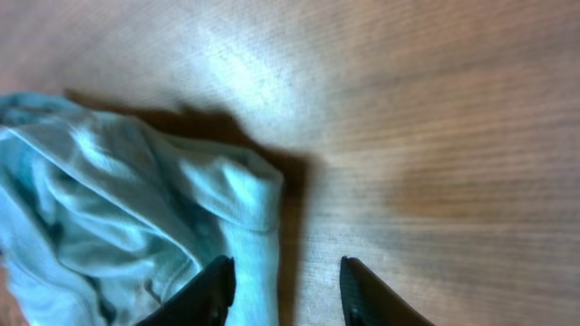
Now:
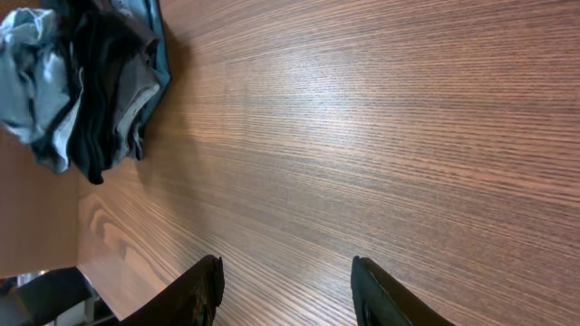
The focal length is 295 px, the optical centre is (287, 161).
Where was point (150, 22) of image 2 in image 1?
out of view
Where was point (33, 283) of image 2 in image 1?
out of view
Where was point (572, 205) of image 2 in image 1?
[402, 228]
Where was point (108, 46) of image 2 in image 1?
out of view
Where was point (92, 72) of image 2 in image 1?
out of view
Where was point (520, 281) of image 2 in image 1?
out of view
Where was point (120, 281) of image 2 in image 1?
out of view
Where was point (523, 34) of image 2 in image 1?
out of view
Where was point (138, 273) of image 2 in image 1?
out of view
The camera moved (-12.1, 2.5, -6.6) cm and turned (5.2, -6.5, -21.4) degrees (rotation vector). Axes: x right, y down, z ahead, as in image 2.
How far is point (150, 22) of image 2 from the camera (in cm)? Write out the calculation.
Match in image 1: out of view, so can't triangulate
Estimated depth ≈ 45.9 cm
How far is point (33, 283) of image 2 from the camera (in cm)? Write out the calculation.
Match in image 1: out of view, so can't triangulate
Estimated depth ≈ 110.7 cm
